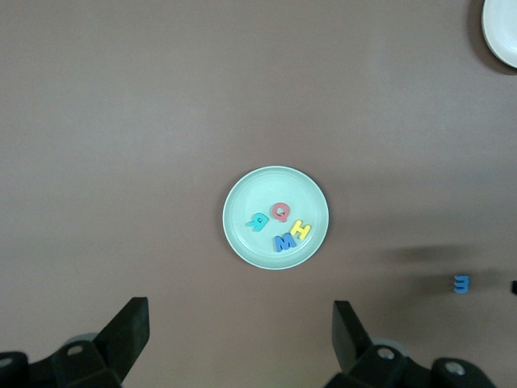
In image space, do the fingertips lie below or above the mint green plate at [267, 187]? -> Below.
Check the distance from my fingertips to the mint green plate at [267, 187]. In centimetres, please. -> 44.5 centimetres.
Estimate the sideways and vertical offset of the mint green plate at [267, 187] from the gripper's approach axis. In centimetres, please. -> Right: 2.2 centimetres; up: 4.3 centimetres.
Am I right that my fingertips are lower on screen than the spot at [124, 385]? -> No.
